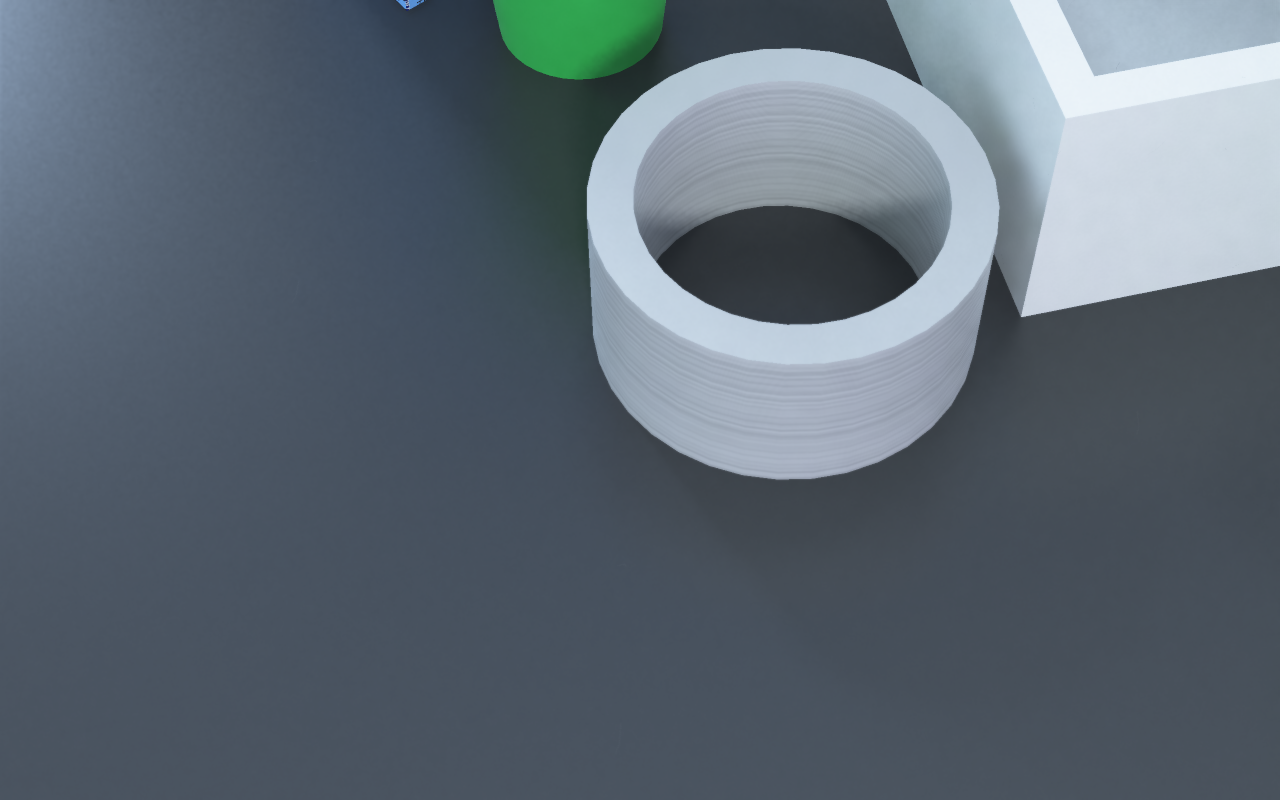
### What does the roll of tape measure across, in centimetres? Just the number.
9.4

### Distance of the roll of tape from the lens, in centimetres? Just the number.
54.8

